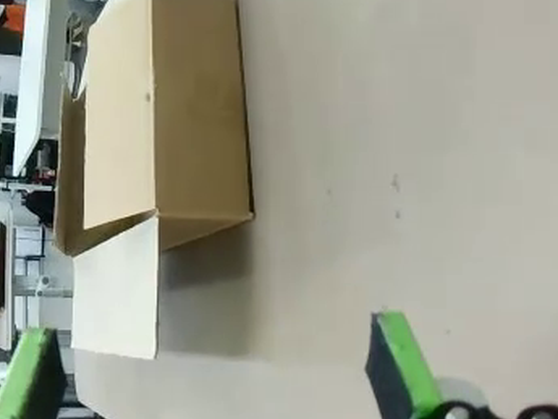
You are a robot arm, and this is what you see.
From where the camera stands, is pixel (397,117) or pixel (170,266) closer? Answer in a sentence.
Comparing pixel (397,117) and pixel (170,266), the smaller distance from the camera belongs to pixel (397,117).
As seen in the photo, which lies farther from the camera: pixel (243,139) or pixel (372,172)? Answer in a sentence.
Ranking pixel (243,139) and pixel (372,172) by depth, the farther comes out as pixel (243,139).
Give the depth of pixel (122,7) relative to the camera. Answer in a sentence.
Pixel (122,7) lies at roughly 58.4 cm from the camera.
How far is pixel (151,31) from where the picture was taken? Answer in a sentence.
As far as I can tell, pixel (151,31) is 54.1 cm from the camera.
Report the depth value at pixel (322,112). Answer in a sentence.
The depth of pixel (322,112) is 48.3 cm.
